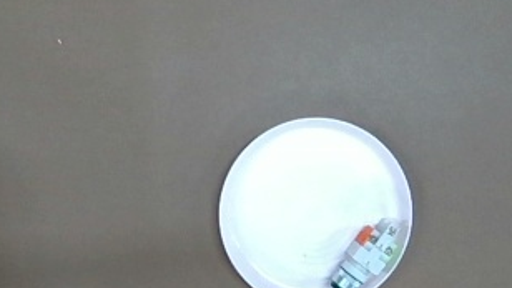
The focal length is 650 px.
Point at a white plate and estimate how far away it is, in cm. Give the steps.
Location: (315, 180)
Edge pixels: (220, 213), (411, 213)
Span in the image = 411 - 220 = 191 px
Physical span: about 18.3 cm
Distance = focal length * physical span / span in the image = 650 * 18.3 / 191 = 62.3 cm
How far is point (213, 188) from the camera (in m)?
0.63
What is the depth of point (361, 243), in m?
0.61
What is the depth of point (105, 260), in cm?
63.8
